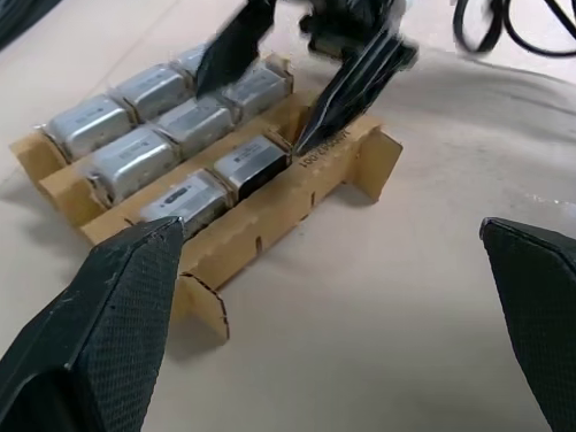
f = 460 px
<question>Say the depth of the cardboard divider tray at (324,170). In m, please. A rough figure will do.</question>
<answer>It's about 0.26 m away.</answer>
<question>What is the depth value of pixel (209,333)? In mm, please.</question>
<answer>Around 226 mm.</answer>
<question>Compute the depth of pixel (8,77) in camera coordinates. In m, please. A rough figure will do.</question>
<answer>Roughly 0.34 m from the viewpoint.</answer>
